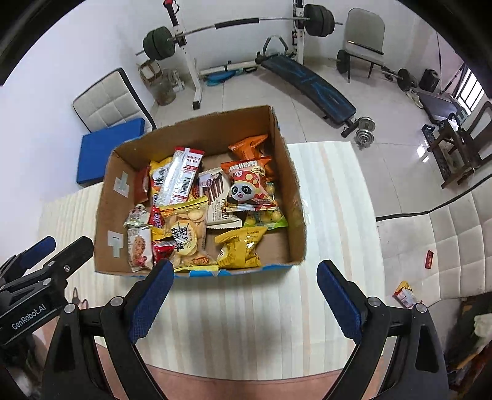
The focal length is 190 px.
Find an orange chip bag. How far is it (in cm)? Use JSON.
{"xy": [248, 195], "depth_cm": 27.1}
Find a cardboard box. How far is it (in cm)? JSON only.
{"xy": [282, 246], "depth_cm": 30.2}
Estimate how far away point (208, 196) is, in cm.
32.2
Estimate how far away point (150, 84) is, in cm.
132.7
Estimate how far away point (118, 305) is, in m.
0.064
